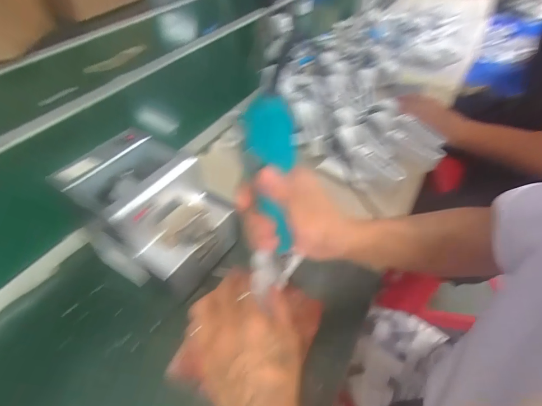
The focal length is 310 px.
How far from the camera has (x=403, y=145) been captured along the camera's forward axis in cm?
62.0

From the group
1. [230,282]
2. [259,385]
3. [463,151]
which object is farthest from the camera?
[463,151]

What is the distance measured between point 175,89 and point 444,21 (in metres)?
1.05

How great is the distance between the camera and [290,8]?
1247 millimetres

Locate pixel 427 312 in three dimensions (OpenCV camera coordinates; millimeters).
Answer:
(488, 341, 976)

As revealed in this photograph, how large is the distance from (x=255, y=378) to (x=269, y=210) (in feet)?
0.49

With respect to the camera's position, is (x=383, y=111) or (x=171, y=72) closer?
(x=383, y=111)

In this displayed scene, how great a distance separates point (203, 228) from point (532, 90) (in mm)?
923

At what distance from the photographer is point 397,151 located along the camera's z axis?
610mm

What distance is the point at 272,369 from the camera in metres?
0.28

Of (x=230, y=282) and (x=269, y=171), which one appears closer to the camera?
(x=269, y=171)

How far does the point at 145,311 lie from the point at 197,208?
148 millimetres

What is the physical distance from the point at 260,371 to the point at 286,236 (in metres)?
0.12

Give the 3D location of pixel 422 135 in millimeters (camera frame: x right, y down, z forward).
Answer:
(306, -137, 631)

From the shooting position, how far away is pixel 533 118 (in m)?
0.80

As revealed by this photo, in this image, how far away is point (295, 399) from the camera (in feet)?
0.90

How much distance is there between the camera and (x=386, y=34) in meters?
0.97

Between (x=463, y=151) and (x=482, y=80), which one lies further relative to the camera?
(x=482, y=80)

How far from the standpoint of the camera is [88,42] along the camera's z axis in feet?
3.50

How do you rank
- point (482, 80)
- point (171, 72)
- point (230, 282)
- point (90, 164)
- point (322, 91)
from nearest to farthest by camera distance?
point (230, 282), point (90, 164), point (322, 91), point (482, 80), point (171, 72)

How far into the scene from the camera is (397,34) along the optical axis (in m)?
0.99

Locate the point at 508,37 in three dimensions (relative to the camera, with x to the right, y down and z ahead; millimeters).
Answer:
(1037, -722, 1363)

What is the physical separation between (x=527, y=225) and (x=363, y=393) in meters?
0.39
